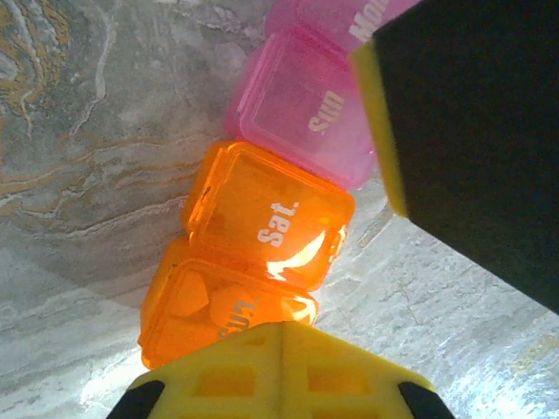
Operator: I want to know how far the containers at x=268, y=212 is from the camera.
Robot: Roughly 3.6 in.
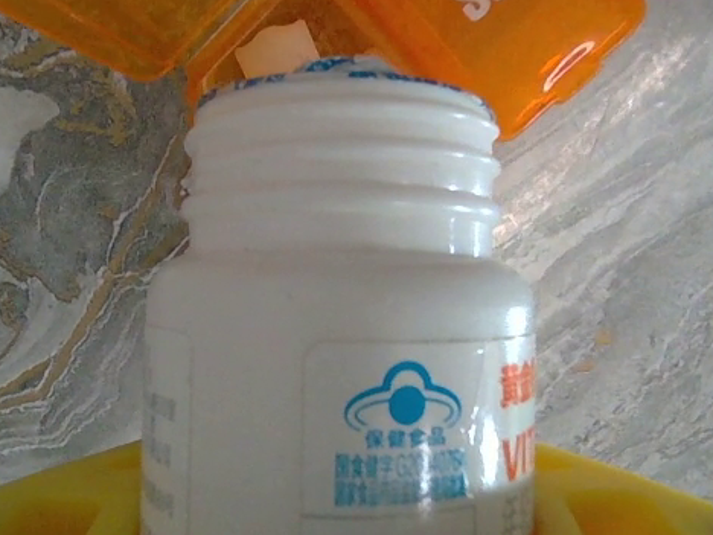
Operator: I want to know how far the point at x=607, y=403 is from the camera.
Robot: Roughly 5.5 in.
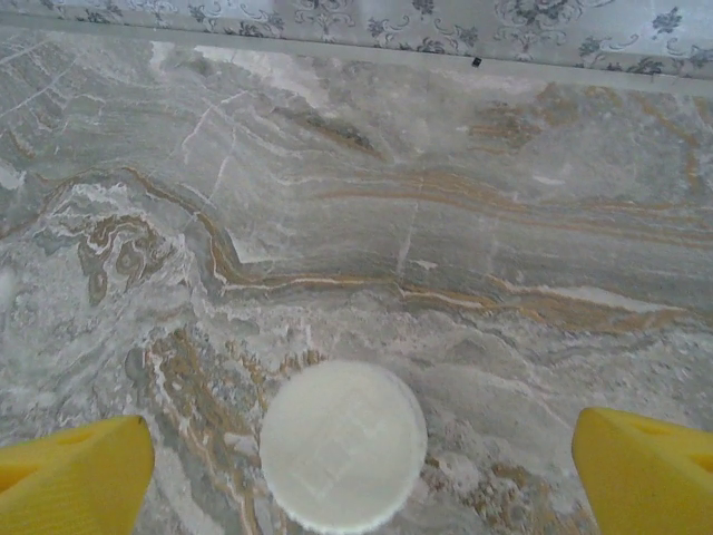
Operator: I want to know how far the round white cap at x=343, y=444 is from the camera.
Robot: Roughly 4.1 in.
